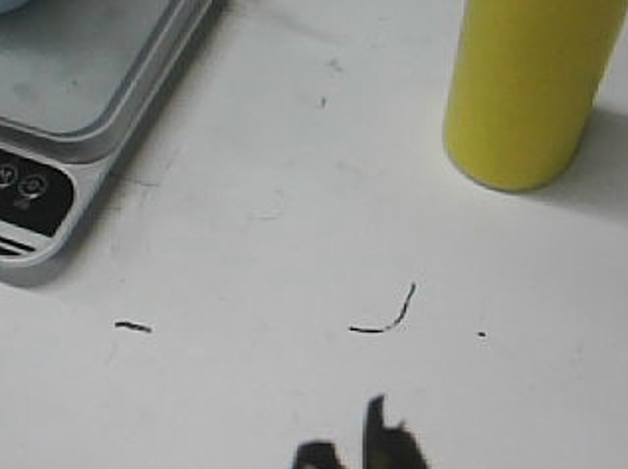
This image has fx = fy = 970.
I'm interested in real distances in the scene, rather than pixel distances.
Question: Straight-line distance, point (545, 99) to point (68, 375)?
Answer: about 22.7 cm

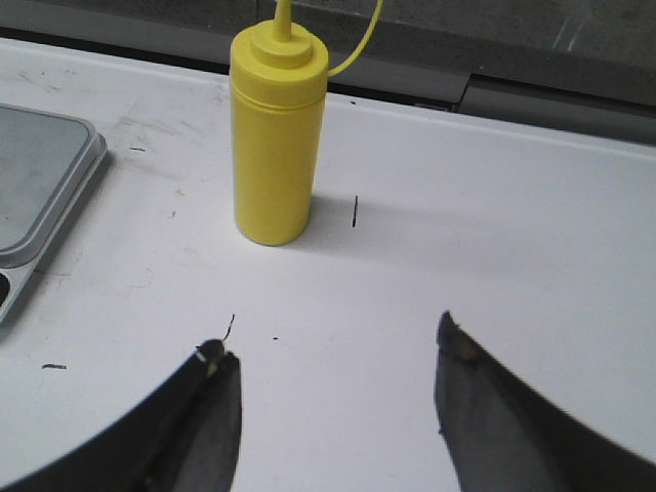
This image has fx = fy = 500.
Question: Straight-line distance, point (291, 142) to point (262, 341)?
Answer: about 14.6 cm

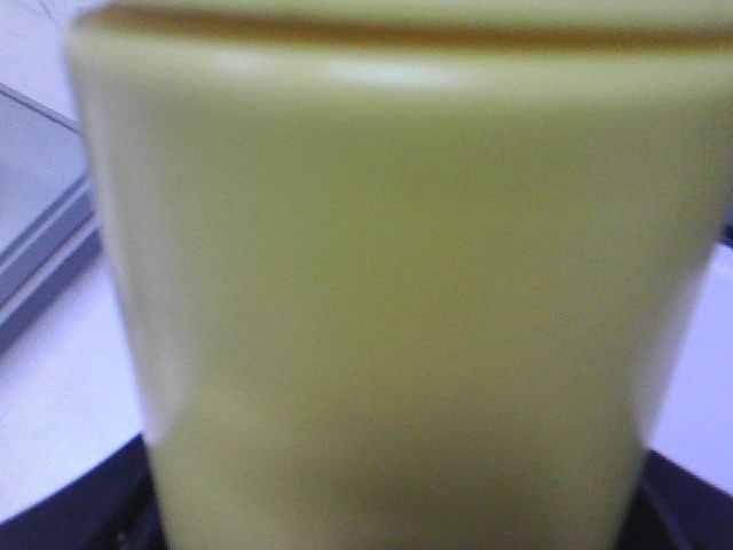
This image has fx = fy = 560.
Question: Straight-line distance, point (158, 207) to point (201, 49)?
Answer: about 2.7 cm

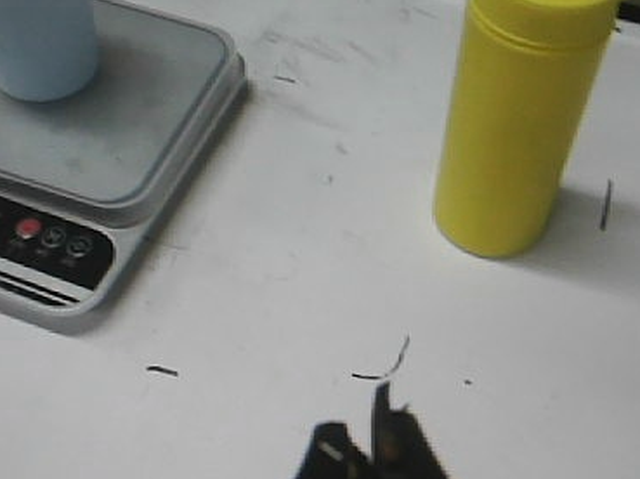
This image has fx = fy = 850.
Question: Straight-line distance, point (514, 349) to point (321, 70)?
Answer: about 22.5 cm

